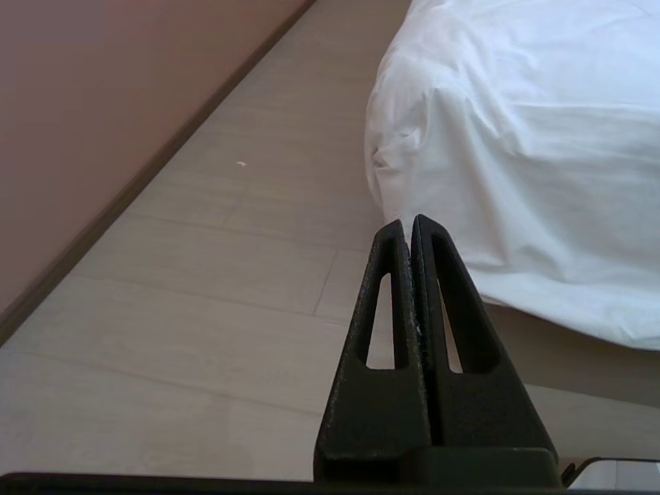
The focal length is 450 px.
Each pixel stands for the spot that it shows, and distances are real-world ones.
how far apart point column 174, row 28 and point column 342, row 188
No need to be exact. Best guess: 2 ft.
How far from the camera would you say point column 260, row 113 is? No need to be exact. Point column 260, row 113 sits about 5 ft away.
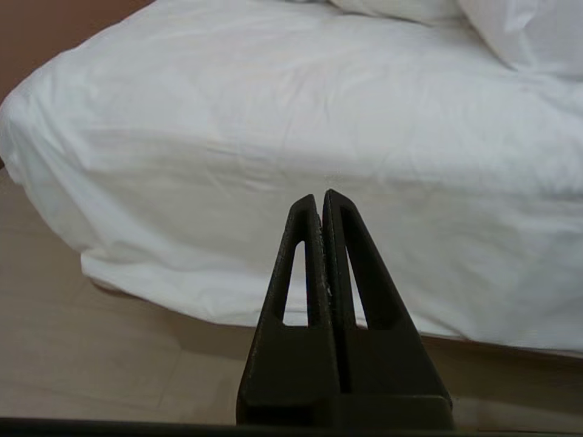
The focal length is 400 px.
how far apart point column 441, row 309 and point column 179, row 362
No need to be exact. Best guess: 2 ft.
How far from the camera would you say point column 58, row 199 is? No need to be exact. Point column 58, row 199 sits about 2 ft away.
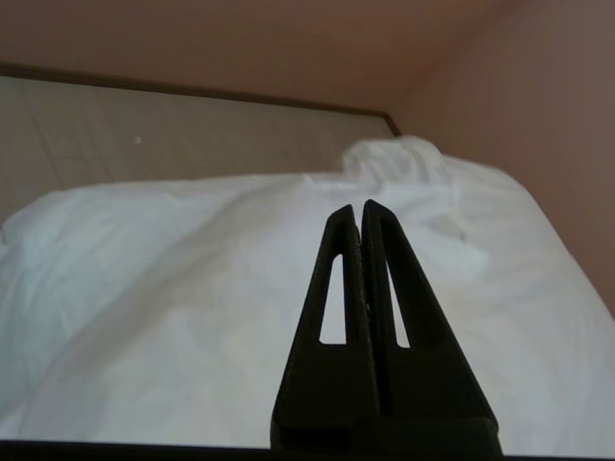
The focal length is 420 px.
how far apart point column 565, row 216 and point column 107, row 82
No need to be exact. Best guess: 7 ft.
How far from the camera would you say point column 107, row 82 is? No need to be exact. Point column 107, row 82 sits about 4 ft away.
